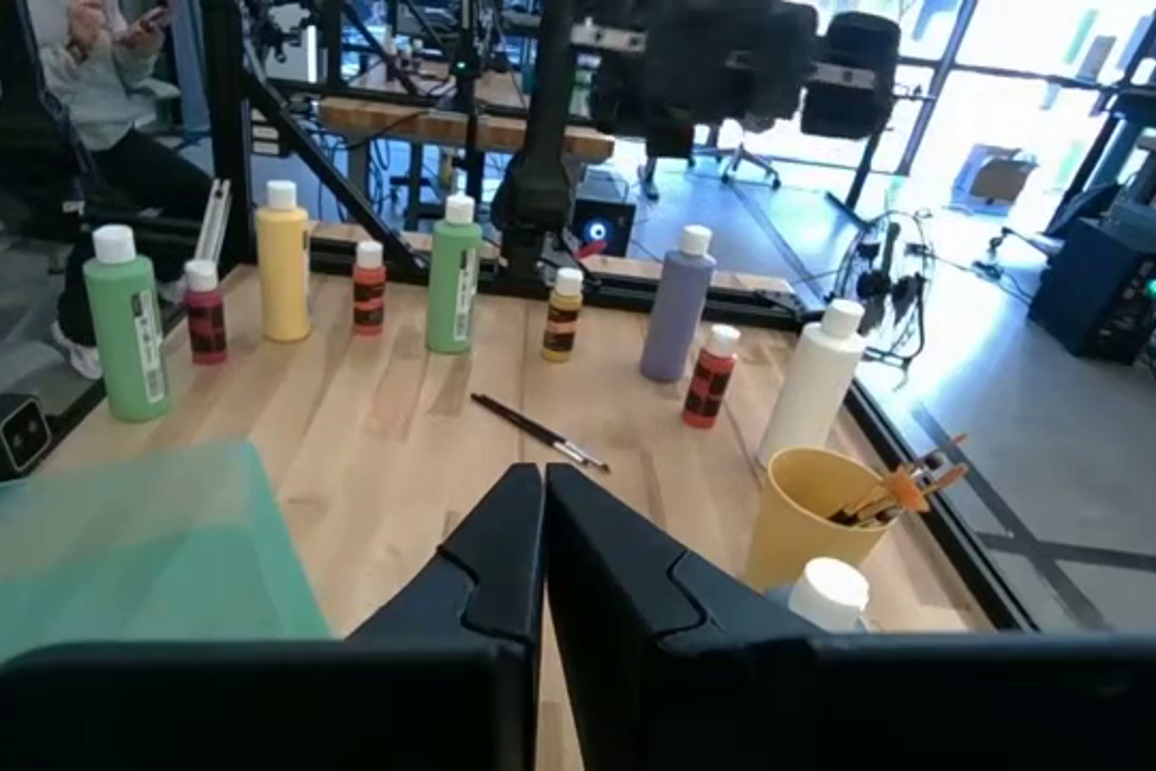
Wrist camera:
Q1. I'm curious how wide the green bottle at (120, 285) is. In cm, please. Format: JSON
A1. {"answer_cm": 5.0}

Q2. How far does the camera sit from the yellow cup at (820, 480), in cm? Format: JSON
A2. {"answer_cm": 47.7}

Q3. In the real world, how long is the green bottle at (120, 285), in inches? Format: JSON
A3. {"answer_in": 6.4}

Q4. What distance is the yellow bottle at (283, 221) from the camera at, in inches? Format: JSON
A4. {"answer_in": 26.2}

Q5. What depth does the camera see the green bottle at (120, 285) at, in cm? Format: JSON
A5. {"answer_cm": 53.5}

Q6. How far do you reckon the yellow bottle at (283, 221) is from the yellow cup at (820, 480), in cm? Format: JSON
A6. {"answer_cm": 51.4}

